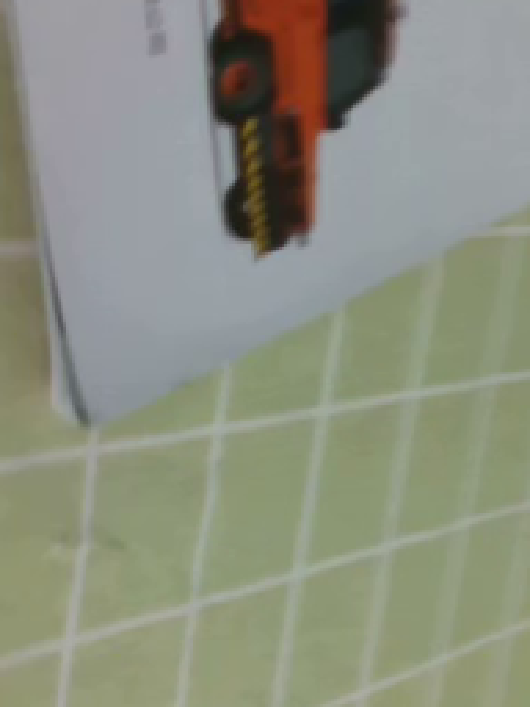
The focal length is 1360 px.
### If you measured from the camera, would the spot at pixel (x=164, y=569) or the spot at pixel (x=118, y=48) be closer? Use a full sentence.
Out of the spot at pixel (x=164, y=569) and the spot at pixel (x=118, y=48), closest to the camera is the spot at pixel (x=118, y=48).

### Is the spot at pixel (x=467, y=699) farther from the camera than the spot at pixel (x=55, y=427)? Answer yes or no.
Yes.

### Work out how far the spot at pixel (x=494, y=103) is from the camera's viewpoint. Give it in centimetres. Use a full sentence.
Along the camera's viewing axis, the spot at pixel (x=494, y=103) is 34.4 centimetres out.

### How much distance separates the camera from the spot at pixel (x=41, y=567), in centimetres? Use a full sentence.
The image puts the spot at pixel (x=41, y=567) at a depth of 29.6 centimetres.

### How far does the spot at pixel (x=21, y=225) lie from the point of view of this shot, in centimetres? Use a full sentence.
The distance between the camera and the spot at pixel (x=21, y=225) comes out to 26.3 centimetres.

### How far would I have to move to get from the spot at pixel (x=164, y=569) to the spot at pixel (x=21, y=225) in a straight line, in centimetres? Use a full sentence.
A straight line from the spot at pixel (x=164, y=569) to the spot at pixel (x=21, y=225) would be 9.9 centimetres long.

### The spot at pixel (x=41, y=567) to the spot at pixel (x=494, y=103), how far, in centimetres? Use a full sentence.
The estimated distance from the spot at pixel (x=494, y=103) to the spot at pixel (x=41, y=567) is 16.0 centimetres.

